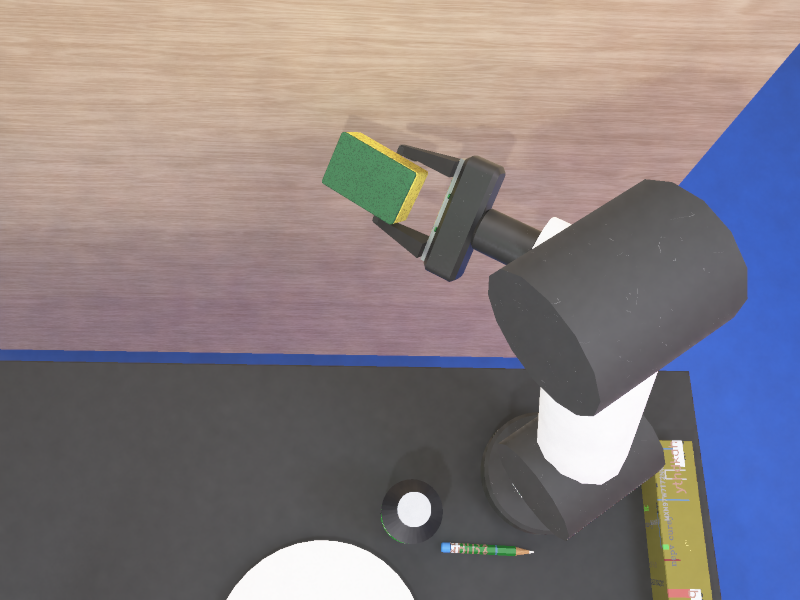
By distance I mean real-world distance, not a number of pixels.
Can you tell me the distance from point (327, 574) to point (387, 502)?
132 millimetres

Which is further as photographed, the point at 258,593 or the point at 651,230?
the point at 258,593

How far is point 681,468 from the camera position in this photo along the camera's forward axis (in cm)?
70.7

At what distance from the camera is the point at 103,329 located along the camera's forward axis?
1.463 metres

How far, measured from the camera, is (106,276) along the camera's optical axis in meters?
1.164

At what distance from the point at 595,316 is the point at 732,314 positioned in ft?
0.330

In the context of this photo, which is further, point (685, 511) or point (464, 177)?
point (685, 511)

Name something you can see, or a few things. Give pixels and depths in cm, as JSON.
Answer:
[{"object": "pencil", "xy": [482, 549], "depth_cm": 70.4}]

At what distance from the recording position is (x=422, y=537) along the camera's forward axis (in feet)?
2.026

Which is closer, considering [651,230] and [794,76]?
[651,230]

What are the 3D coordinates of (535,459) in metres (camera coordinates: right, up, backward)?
(0.111, -0.131, -0.544)

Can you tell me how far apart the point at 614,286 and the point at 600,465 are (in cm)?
21.9

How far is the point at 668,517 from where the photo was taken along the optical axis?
0.690 metres

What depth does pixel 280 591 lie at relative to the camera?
686 millimetres

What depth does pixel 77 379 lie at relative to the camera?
0.762 meters

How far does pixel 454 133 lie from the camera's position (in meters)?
0.746

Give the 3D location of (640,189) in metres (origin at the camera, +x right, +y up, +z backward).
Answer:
(0.138, 0.063, -0.379)

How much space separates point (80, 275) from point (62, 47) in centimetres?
62.5
